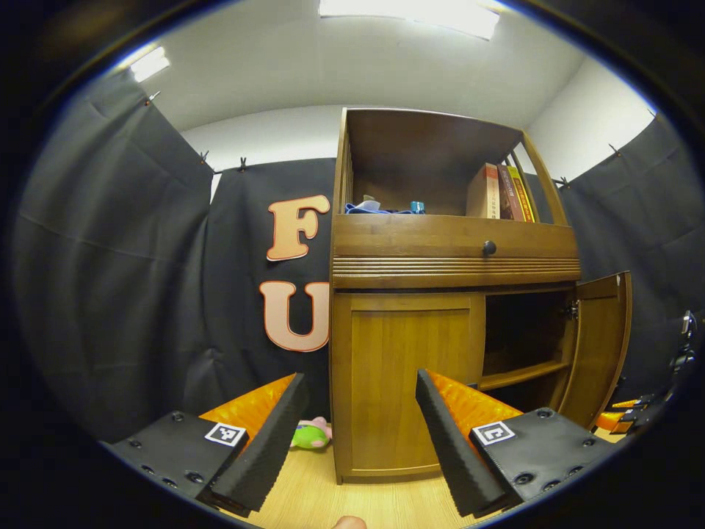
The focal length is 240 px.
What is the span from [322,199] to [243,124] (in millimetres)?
1670

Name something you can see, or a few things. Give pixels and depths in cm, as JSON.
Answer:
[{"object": "wooden shoe cabinet", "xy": [453, 253], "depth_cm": 39.2}, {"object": "pink-green toy", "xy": [311, 433], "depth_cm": 56.5}, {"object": "drawer knob", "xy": [490, 248], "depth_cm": 37.1}]

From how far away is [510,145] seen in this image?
61.7 centimetres

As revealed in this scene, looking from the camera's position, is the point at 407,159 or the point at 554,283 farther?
the point at 407,159

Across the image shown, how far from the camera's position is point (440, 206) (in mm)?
820

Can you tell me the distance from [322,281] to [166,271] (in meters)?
0.597

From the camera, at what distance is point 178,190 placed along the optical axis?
0.747m

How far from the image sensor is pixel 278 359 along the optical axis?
850mm

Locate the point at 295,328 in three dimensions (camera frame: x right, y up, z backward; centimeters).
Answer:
(-21.7, -27.5, -84.2)

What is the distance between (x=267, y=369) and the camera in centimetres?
85.3

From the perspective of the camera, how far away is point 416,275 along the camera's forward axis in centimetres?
38.7

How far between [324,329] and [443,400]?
75.6cm

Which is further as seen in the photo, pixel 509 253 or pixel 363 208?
pixel 363 208

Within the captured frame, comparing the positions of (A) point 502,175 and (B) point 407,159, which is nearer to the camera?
(A) point 502,175

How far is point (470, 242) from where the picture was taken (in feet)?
1.294

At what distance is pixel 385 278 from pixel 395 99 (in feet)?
7.252

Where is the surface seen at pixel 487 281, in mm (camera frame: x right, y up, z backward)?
(244, -35, -376)

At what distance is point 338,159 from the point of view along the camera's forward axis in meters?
0.513
